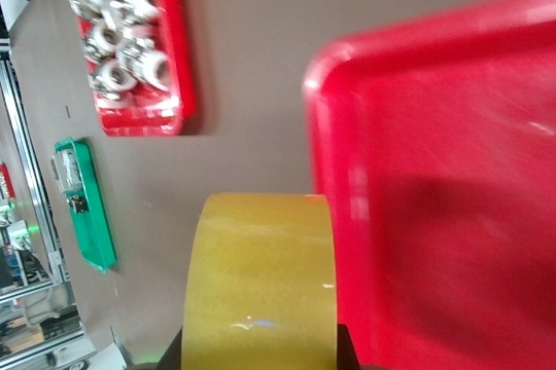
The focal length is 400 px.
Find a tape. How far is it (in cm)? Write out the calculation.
Position in the image: (261, 312)
Opposite edges: (183, 319), (336, 319)
Size in the image = 336 - 183 = 153 px
Actual size ≈ 4.6 cm
Distance = focal length · actual size / size in the image = 400 · 4.6 / 153 = 12.0 cm
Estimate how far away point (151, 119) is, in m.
0.563
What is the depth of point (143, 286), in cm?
81.3
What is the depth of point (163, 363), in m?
0.126
